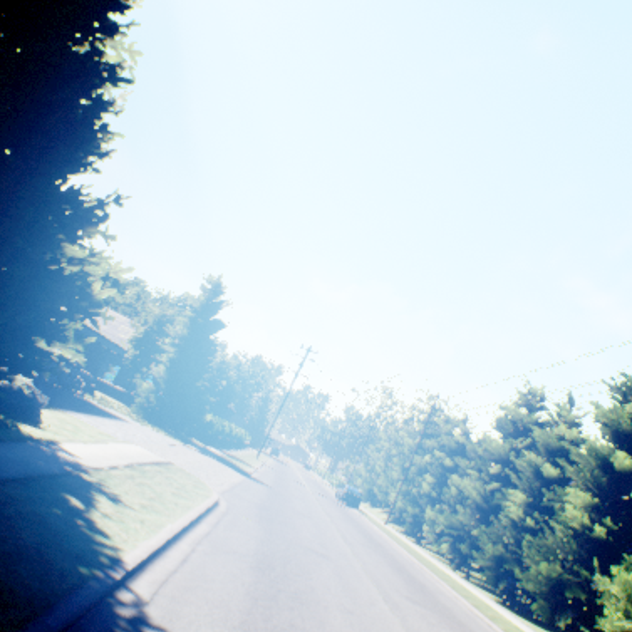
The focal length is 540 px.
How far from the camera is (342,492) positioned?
4855cm

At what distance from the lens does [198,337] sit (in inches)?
1328

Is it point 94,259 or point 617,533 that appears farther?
point 617,533

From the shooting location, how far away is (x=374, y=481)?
65233 mm

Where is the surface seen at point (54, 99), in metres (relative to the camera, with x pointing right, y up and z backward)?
(-5.05, 4.16, -10.28)

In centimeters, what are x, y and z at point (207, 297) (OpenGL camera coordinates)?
(-722, 119, -3526)

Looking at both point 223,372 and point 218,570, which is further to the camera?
point 223,372

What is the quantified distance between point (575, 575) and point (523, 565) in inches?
173

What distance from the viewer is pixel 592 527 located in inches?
802

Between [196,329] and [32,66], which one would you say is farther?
[196,329]

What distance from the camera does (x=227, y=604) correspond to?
662 cm

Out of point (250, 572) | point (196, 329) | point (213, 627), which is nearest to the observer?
point (213, 627)

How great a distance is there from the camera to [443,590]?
19253 mm

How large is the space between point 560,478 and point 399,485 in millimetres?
20236

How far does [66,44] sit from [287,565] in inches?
409

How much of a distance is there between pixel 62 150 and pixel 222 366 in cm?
2965

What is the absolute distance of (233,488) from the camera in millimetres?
18659

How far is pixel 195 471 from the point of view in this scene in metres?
17.8

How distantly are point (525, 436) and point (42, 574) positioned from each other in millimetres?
31942

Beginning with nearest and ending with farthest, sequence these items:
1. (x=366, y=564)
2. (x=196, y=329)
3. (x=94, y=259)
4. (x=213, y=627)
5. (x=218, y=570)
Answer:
1. (x=213, y=627)
2. (x=218, y=570)
3. (x=94, y=259)
4. (x=366, y=564)
5. (x=196, y=329)

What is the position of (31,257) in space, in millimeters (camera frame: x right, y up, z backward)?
(-5661, 1156, -10564)

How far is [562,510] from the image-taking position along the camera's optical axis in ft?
71.9

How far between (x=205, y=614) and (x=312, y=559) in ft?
23.6
